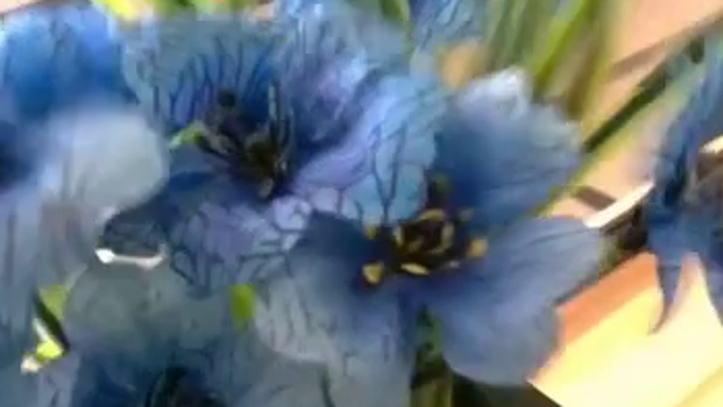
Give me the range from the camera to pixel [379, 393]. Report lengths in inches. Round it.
3 inches
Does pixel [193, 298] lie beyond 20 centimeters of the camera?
no
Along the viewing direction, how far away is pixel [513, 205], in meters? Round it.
0.08 meters
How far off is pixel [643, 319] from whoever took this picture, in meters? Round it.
0.38 meters
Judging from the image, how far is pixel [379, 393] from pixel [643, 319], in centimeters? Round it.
34 centimeters
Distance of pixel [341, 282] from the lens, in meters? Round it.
0.08 meters
